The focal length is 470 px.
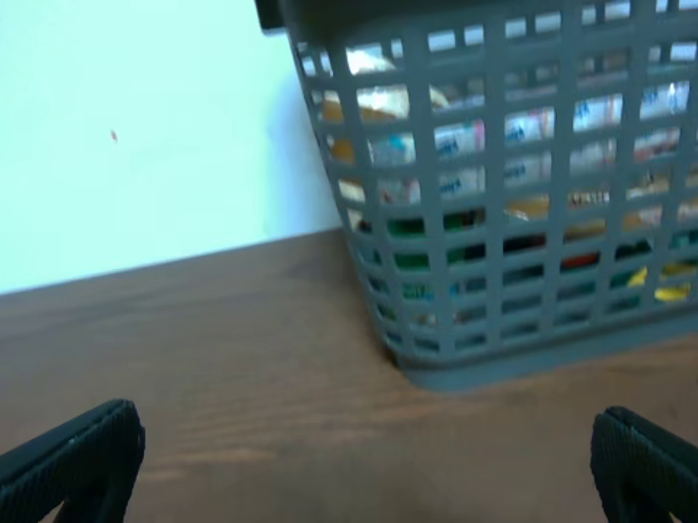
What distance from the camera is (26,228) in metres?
0.60

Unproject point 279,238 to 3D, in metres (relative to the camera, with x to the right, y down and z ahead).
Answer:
(-0.091, -0.030, 0.631)

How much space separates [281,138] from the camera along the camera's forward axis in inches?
22.50

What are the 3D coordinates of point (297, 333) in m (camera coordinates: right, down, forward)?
(-0.047, 0.066, 0.436)

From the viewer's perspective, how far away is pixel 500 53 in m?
0.21

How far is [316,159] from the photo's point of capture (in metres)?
0.59

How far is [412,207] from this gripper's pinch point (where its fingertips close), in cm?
16.6

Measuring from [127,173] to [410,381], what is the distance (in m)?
0.43

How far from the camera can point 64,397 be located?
0.41 m

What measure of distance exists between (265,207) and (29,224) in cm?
29.1

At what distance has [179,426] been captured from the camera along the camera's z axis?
0.36m

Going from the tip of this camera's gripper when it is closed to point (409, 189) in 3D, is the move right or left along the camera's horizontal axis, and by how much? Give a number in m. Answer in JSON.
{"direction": "right", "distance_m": 0.029}

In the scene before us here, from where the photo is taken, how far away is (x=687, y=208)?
0.904 feet

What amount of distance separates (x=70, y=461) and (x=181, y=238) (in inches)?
22.74

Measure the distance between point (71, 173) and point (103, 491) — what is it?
0.58 m

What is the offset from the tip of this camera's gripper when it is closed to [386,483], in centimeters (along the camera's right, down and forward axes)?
(2.0, 10.1, 19.0)

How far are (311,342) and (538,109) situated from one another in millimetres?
275

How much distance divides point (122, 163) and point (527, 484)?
0.54m

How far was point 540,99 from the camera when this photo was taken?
0.727ft

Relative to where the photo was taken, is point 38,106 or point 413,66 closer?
point 413,66

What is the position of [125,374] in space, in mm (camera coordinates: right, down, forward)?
(-198, 100, 426)

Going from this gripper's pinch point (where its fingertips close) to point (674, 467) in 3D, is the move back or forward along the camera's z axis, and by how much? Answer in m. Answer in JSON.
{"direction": "back", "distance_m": 0.026}

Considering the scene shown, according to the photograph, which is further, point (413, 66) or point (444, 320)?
point (444, 320)

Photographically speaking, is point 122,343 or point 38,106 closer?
point 122,343

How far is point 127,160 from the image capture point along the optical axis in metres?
0.57

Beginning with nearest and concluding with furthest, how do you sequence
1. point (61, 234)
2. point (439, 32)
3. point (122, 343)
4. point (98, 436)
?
point (98, 436) → point (439, 32) → point (122, 343) → point (61, 234)

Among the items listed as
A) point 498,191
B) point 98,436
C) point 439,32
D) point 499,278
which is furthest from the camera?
point 499,278
